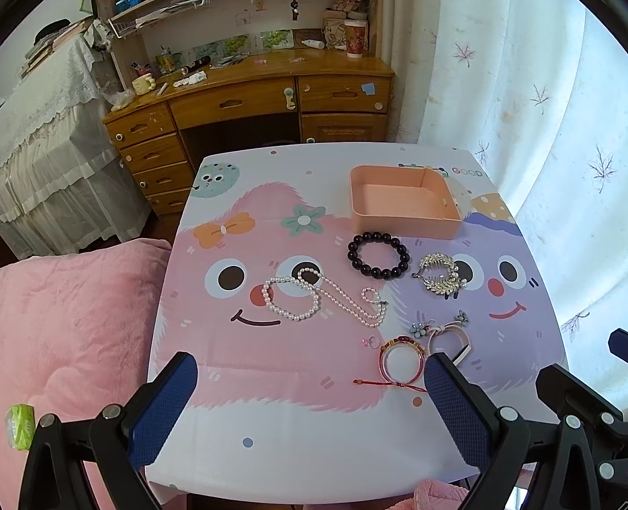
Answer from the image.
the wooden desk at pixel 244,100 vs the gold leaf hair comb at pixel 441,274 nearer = the gold leaf hair comb
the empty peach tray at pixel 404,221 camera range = 39.5 centimetres
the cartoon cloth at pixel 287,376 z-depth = 31.0 centimetres
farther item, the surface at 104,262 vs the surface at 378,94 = the surface at 378,94
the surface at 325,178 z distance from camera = 51.5 centimetres
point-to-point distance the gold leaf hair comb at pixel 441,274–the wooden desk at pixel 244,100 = 88.9 centimetres
